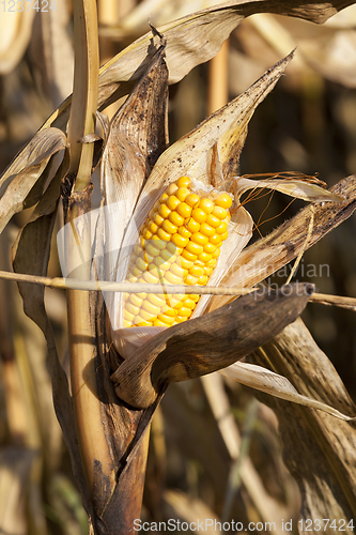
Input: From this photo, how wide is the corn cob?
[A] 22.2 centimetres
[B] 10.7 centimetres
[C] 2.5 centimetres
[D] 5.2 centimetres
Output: [D] 5.2 centimetres
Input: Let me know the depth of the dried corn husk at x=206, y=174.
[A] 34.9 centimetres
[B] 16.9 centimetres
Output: [A] 34.9 centimetres
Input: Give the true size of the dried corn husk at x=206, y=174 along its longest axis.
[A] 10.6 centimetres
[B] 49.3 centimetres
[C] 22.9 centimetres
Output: [C] 22.9 centimetres
